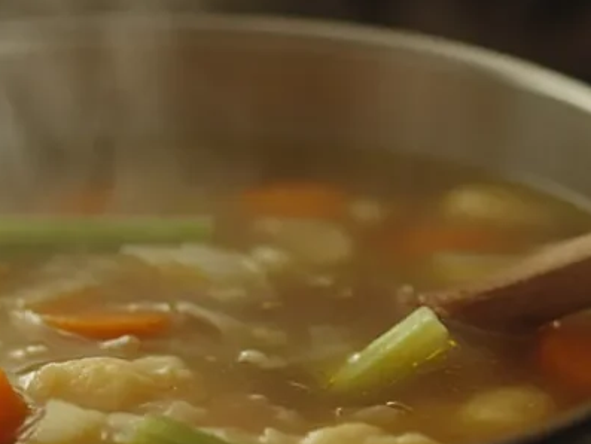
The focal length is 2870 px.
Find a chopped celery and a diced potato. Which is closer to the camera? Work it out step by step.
Chopped celery: at (82, 230), depth ≈ 67.8 cm
Diced potato: at (107, 382), depth ≈ 59.7 cm
Depths: 59.7 < 67.8
Closer: diced potato
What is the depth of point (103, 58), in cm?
69.5
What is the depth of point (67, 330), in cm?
64.0
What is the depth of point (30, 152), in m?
0.72
